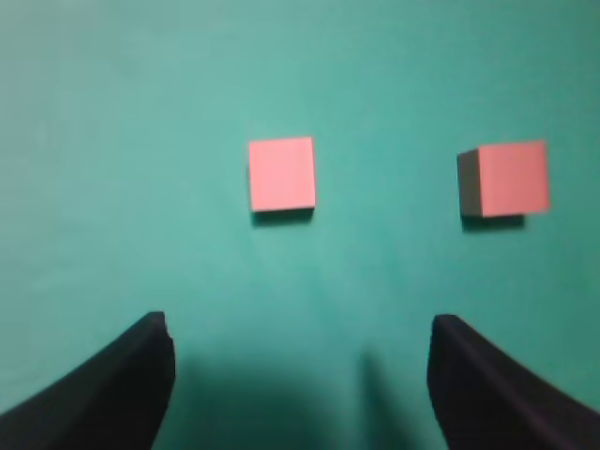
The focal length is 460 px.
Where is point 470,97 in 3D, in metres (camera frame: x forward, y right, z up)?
(0.237, 0.086, 0.057)

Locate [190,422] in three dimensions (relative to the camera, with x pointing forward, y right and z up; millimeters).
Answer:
(240, -58, -111)

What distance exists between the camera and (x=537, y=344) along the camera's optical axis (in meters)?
0.236

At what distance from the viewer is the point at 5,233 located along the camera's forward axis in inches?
9.52

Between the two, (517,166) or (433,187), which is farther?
(433,187)

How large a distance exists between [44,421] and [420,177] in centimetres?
20.0

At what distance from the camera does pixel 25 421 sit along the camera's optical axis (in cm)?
7.1

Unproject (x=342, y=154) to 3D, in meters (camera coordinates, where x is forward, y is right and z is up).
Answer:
(0.238, 0.021, 0.028)

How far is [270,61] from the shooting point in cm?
24.0

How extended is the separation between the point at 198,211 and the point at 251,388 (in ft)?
0.314

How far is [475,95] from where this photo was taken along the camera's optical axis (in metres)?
0.237

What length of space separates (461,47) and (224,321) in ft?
0.612

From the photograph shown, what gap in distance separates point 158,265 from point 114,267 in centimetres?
2.3

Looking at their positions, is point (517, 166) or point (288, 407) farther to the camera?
point (288, 407)

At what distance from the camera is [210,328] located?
0.239 m

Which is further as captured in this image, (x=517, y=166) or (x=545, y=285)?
(x=545, y=285)

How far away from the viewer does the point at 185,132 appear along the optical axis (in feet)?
0.788

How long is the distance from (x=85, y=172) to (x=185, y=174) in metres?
0.052

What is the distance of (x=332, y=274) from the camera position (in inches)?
9.35

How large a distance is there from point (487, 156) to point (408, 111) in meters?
0.048

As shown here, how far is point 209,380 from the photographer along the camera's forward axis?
0.785 ft
